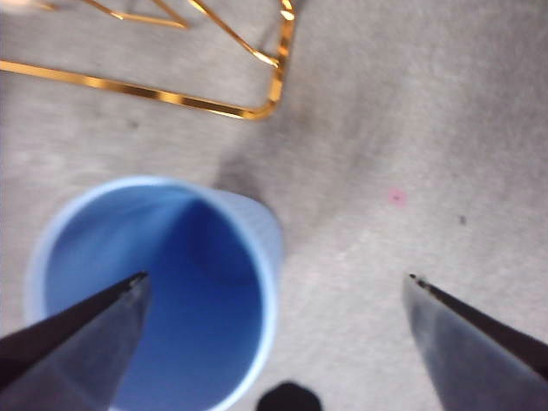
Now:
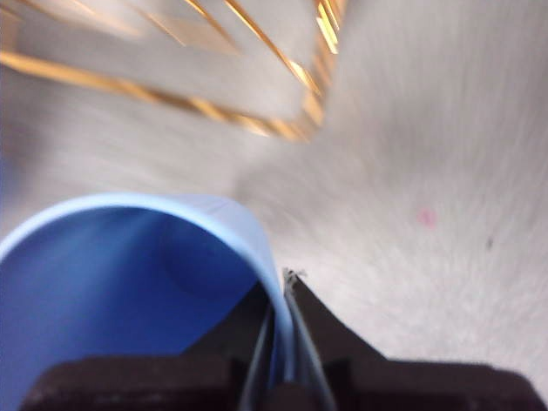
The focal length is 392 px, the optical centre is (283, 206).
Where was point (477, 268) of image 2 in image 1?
[451, 247]
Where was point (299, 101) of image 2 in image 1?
[265, 89]
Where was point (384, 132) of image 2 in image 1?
[351, 114]
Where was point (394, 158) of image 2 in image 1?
[362, 140]
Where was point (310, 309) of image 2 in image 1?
on the gripper
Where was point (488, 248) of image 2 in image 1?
[461, 226]
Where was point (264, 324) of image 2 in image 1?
on the gripper
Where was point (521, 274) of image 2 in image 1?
[495, 251]
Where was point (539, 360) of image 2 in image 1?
hidden
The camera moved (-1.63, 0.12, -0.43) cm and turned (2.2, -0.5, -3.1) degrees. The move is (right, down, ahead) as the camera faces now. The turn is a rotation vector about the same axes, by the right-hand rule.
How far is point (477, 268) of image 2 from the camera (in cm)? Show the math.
Same point in image 1: (451, 247)
Lens distortion: small
Corrected for the turn = (451, 247) rotated by (-2.2, 0.5, 3.1) degrees = (453, 272)
Parallax in x = 453 - 477 = -24 px
Pixels from centre = 453 - 283 = 170 px
Depth = (focal length * move right - pixels from centre * move ahead) / parallax = (392 * (-1.63) - 170 * (-0.43)) / (-24) = (-638.96 - (-73.1)) / (-24) = -565.86 / (-24) = 23.6 cm
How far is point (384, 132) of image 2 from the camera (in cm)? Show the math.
Same point in image 1: (351, 114)
Lens distortion: small
Corrected for the turn = (351, 114) rotated by (-2.2, 0.5, 3.1) degrees = (358, 133)
Parallax in x = 358 - 384 = -26 px
Pixels from centre = 358 - 283 = 75 px
Depth = (focal length * move right - pixels from centre * move ahead) / parallax = (392 * (-1.63) - 75 * (-0.43)) / (-26) = (-638.96 - (-32.25)) / (-26) = -606.71 / (-26) = 23.3 cm
